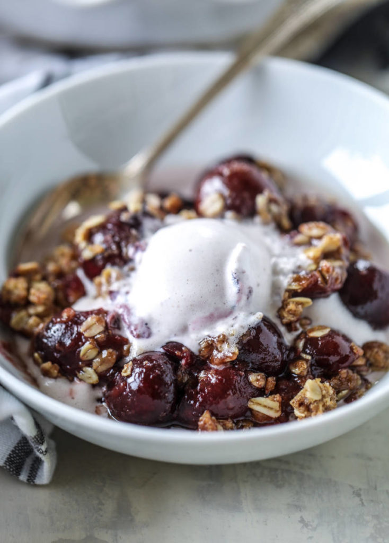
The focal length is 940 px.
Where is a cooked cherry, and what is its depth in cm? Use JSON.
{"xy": [73, 340], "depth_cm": 25.3}
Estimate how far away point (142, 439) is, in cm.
21.7
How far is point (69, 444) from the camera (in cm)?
25.3
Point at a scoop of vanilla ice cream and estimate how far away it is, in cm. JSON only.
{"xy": [200, 278], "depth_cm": 25.7}
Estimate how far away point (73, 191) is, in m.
0.318
